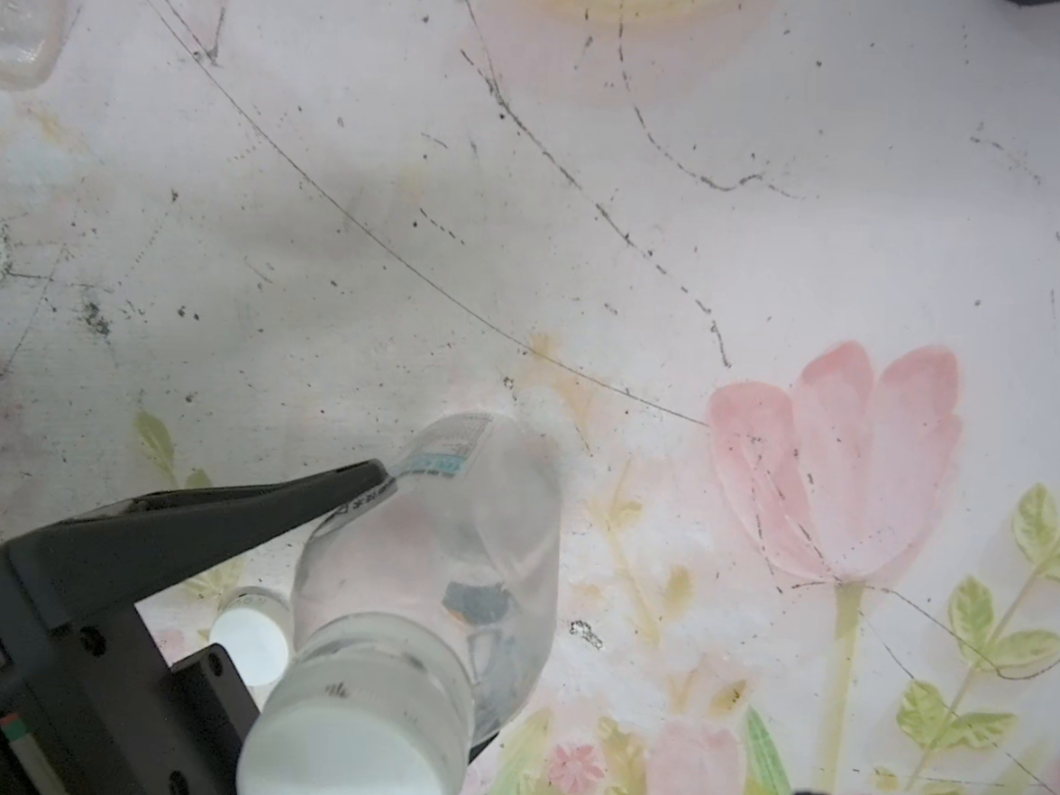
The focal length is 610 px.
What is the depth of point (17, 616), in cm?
13.2
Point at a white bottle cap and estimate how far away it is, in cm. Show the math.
Position in the image: (355, 748)
Opposite edges: (264, 710), (459, 790)
Span in the image = √((459 − 264)² + (790 − 710)²) = 211 px
Real span ≈ 3.8 cm
Depth = focal length × real span / span in the image = 610 × 3.8 / 211 = 11.0 cm
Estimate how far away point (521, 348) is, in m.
0.256
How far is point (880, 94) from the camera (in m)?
0.225
